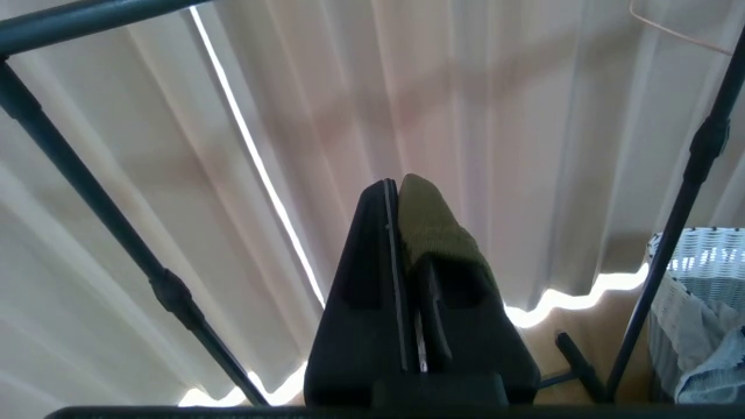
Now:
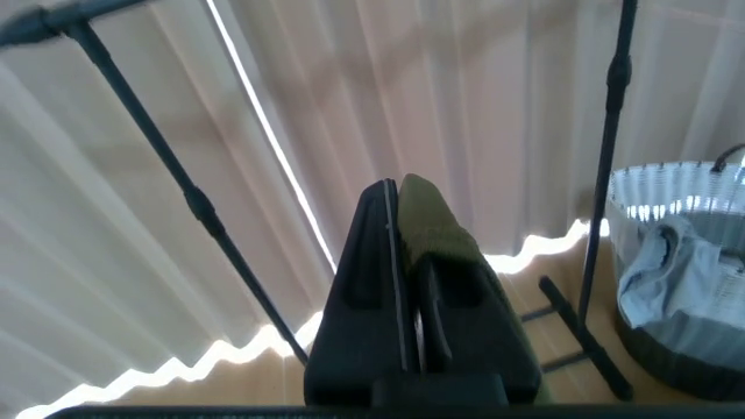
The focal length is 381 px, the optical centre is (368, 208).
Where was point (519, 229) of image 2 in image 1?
[538, 283]
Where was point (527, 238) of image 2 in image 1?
[546, 291]
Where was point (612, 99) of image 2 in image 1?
[695, 168]
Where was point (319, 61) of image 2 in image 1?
[329, 97]
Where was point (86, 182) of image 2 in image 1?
[39, 226]
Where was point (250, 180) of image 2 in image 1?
[240, 226]
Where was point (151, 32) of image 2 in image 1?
[124, 55]
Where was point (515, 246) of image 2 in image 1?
[531, 300]
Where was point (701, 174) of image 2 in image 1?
out of view
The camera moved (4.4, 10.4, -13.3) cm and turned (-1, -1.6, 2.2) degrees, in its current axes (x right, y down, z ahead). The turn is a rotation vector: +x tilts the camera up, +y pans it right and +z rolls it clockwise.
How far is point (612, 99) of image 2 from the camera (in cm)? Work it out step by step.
Same point in image 1: (695, 168)
Lens distortion: small
With the camera's turn undone = (695, 168) rotated by (1, 1.6, -2.2) degrees = (713, 147)
Shift in x = 713 - 612 = 101 px
Pixels from centre = 713 - 368 = 345 px
Depth = (focal length * move right - pixels from centre * move ahead) / shift = (381 * 4.4 - 345 * (-13.3)) / 101 = (1676.4 - (-4588.5)) / 101 = 6264.9 / 101 = 62.0 cm
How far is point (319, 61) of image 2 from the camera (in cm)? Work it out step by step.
Same point in image 1: (329, 97)
Lens distortion: small
With the camera's turn undone = (329, 97) rotated by (1, 1.6, -2.2) degrees = (335, 91)
Shift in y = 91 - 61 = 30 px
Pixels from centre = 91 - 208 = -117 px
Depth = (focal length * move down - pixels from centre * move ahead) / shift = (381 * 10.4 - (-117) * (-13.3)) / 30 = (3962.4 - 1556.1) / 30 = 2406.3 / 30 = 80.2 cm
